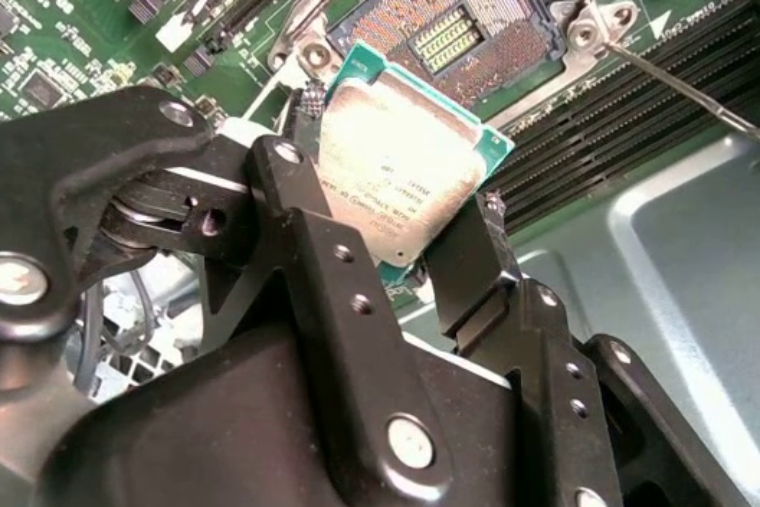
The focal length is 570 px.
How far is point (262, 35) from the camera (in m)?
0.183
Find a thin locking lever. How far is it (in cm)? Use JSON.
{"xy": [682, 87], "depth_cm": 15.0}
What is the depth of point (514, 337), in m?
0.113
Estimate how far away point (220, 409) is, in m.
0.066
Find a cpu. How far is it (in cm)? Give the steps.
Pixel: (405, 164)
Endpoints: (322, 123), (454, 215)
Span in the image = √((454 - 322)² + (215 - 123)²) = 161 px
Real span ≈ 4.2 cm
Depth = focal length · real span / span in the image = 570 · 4.2 / 161 = 14.9 cm
